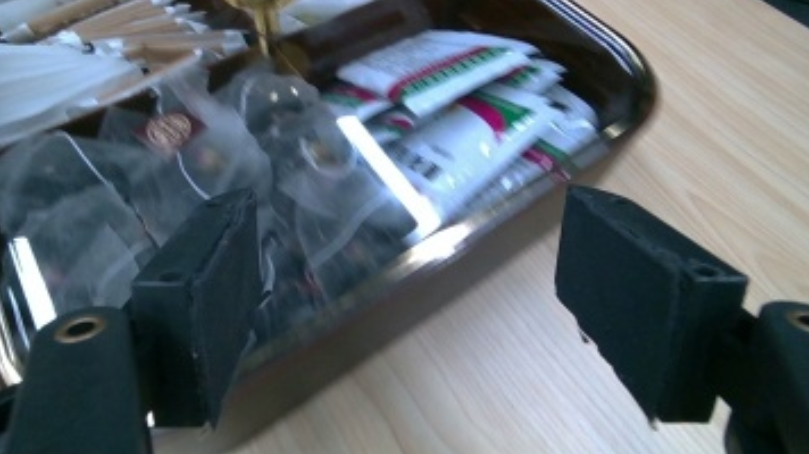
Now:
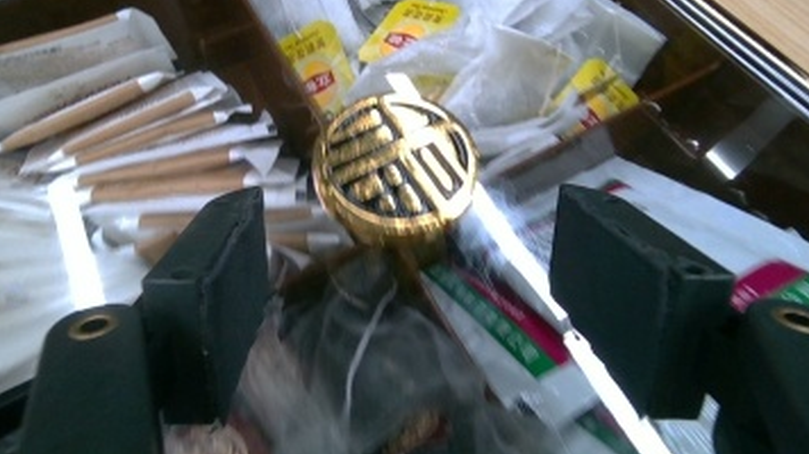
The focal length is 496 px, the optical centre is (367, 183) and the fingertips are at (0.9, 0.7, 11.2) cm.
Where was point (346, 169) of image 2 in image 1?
out of view
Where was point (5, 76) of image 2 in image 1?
out of view
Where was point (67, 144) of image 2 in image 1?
[68, 27]
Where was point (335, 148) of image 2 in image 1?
out of view
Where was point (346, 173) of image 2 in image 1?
out of view
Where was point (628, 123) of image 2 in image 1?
out of view
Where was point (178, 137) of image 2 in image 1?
[142, 18]
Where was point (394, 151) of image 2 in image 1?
out of view
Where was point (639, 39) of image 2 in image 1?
out of view
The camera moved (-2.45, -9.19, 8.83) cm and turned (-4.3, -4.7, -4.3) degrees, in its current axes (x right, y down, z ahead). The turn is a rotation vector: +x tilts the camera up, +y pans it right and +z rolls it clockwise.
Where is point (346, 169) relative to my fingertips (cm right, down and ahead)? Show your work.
Match in image 1: out of view, so can't triangulate
Depth ≈ 9.7 cm
Right of the camera = (x − centre x) × depth / focal length = (346 − 367) × 9.7 / 496 = -0.4 cm
Down from the camera = (y − centre y) × depth / focal length = (169 − 183) × 9.7 / 496 = -0.3 cm
Offset = (right, down, depth) − fingertips = (-0.4, -0.3, 9.7) − (0.9, 0.7, 11.2) = (-1.3, -1.0, -1.5) cm
Between the fingers? maybe
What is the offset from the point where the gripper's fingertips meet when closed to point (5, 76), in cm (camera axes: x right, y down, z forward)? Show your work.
Match in image 1: out of view, so can't triangulate
Depth ≈ 15.7 cm
Right of the camera ≈ -11.6 cm
Down from the camera ≈ -3.5 cm
Offset = (right, down, depth) − fingertips = (-11.6, -3.5, 15.7) − (0.9, 0.7, 11.2) = (-12.5, -4.2, 4.5) cm
Between the fingers? no
